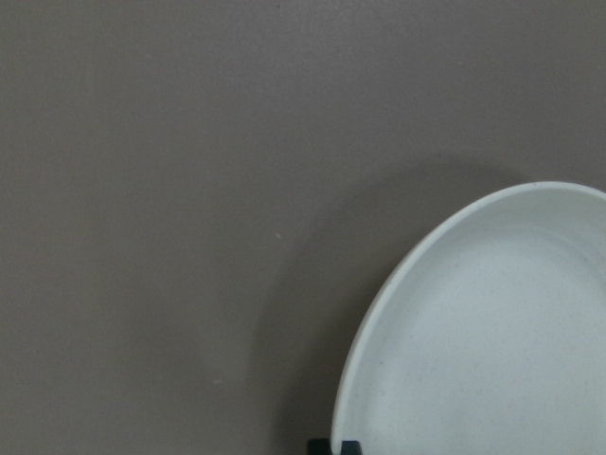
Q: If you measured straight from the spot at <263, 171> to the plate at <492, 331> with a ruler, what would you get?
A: roughly 125 mm
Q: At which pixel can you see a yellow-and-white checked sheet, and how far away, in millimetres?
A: no yellow-and-white checked sheet visible
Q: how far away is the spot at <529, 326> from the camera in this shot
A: roughly 204 mm
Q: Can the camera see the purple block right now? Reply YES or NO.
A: NO
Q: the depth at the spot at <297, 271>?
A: roughly 178 mm
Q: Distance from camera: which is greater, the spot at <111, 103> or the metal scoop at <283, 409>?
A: not visible
